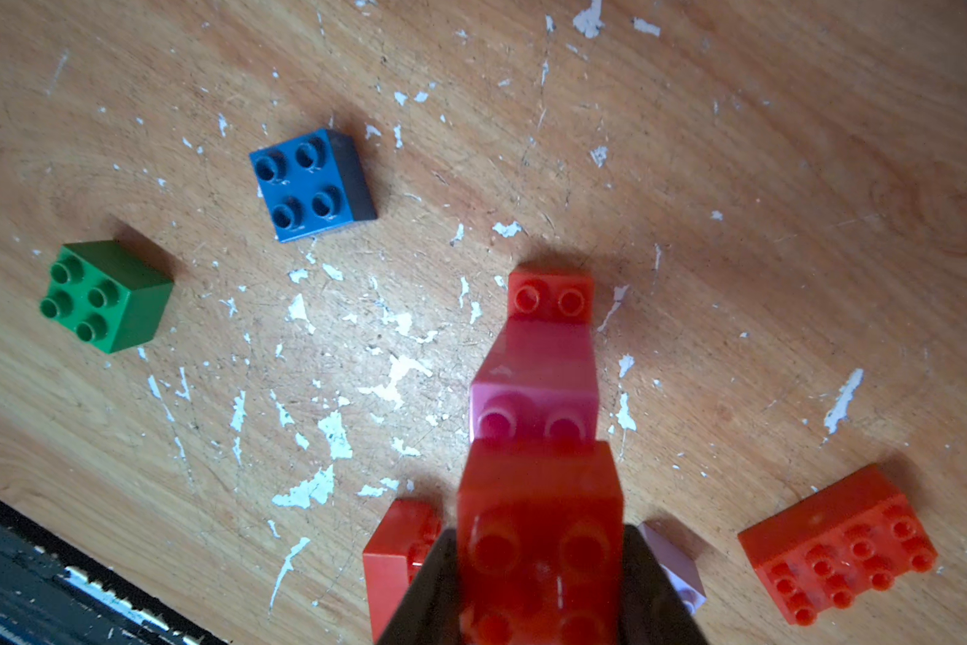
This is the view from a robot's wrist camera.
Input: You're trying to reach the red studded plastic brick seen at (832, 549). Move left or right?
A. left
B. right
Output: B. right
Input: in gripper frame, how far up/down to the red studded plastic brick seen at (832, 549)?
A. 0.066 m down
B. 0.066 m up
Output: A. 0.066 m down
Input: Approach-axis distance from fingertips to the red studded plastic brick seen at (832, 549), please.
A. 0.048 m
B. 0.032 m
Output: A. 0.048 m
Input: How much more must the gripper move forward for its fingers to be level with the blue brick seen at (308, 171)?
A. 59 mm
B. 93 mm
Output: B. 93 mm
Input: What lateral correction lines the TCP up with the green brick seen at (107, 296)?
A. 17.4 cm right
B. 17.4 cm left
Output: B. 17.4 cm left
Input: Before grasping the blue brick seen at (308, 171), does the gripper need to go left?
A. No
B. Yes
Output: B. Yes
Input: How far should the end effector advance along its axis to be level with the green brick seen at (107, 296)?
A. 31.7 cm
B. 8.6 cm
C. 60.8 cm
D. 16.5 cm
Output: B. 8.6 cm
